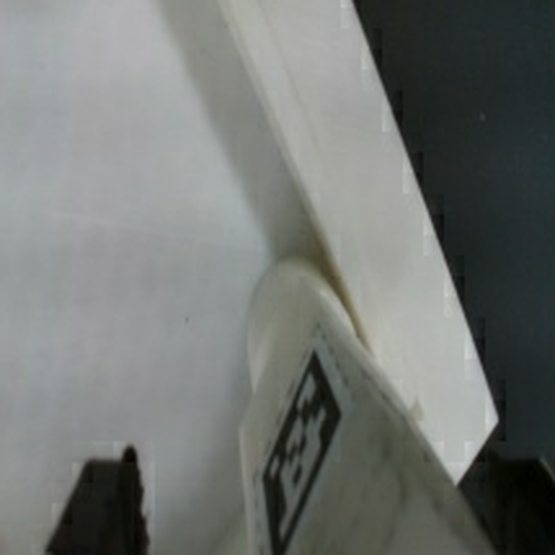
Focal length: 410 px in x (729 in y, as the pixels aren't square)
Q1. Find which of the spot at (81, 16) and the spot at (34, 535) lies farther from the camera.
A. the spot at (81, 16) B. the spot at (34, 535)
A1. B

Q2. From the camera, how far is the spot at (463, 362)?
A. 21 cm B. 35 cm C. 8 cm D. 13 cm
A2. D

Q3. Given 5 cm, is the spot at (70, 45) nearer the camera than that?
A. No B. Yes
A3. A

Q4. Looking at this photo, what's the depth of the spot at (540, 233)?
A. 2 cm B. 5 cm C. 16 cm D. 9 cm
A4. C

